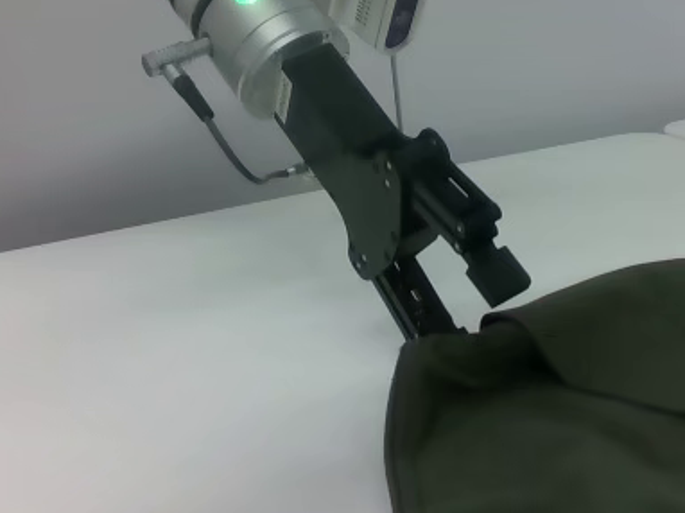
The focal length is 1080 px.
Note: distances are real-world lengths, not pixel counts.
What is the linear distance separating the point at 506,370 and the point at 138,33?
18.30 inches

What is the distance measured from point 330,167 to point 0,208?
0.429 m

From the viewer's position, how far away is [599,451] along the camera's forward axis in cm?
41.0

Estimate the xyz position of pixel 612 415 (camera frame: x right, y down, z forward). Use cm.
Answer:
(10.8, 6.3, 43.5)

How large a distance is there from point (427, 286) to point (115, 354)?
17.7 centimetres

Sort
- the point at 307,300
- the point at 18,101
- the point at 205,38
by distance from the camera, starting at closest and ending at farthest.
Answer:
the point at 205,38 → the point at 307,300 → the point at 18,101

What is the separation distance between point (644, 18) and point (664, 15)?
1.9cm

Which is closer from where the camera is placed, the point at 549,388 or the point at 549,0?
the point at 549,388

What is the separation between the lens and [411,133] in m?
0.909

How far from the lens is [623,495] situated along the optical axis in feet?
1.241

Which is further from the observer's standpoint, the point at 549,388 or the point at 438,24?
the point at 438,24

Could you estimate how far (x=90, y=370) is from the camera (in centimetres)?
55.8

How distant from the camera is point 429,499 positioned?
0.401 m

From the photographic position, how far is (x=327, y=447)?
45.2 centimetres

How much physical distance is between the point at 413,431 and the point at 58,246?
404mm

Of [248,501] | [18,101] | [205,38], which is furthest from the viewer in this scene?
[18,101]

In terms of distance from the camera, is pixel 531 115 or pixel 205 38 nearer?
pixel 205 38

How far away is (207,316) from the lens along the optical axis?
1.994 ft

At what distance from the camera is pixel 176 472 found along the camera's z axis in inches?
17.73

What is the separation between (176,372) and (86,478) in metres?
0.097

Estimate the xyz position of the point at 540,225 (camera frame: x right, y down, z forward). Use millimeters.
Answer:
(128, -20, 697)

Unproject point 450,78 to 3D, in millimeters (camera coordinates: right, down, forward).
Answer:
(91, -150, 903)

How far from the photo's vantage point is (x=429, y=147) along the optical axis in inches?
17.90
